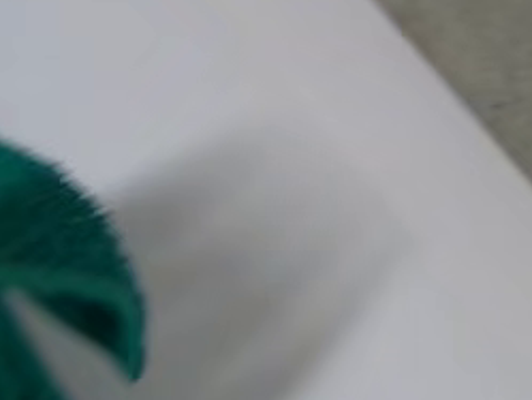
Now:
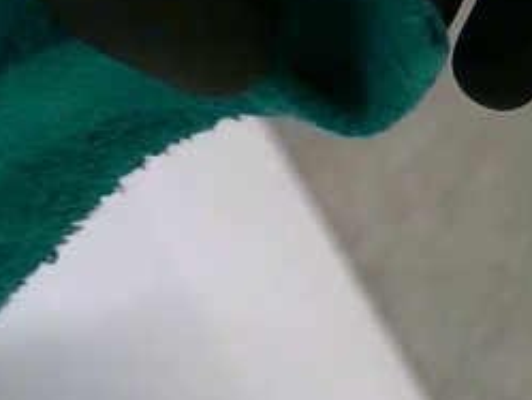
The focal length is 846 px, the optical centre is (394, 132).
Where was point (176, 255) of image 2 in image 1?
[223, 10]
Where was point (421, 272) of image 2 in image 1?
[458, 4]
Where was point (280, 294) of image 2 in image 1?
[329, 39]
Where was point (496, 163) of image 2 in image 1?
out of view
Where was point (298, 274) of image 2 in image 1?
[340, 21]
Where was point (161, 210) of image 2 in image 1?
out of view
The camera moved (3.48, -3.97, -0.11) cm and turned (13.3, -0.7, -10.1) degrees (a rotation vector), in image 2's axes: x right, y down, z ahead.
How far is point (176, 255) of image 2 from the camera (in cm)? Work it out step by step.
Same point in image 1: (223, 10)
Lens distortion: small
Corrected for the turn = (223, 10) rotated by (-13.3, 0.7, 10.1) degrees = (242, 180)
Parallax in y = 180 - 255 = -75 px
Pixels from centre = 180 - 132 = 48 px
Depth = (focal length × move down - pixels from centre × move ahead) / parallax = (846 × (-3.97) - 48 × (-0.11)) / (-75) = (-3358.62 - (-5.28)) / (-75) = -3353.34 / (-75) = 44.7 cm
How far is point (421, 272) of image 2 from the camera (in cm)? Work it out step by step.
Same point in image 1: (458, 4)
Lens distortion: small
Corrected for the turn = (458, 4) rotated by (-13.3, 0.7, 10.1) degrees = (472, 215)
Parallax in y = 215 - 272 = -57 px
Pixels from centre = 215 - 132 = 83 px
Depth = (focal length × move down - pixels from centre × move ahead) / parallax = (846 × (-3.97) - 83 × (-0.11)) / (-57) = (-3358.62 - (-9.13)) / (-57) = -3349.49 / (-57) = 58.8 cm
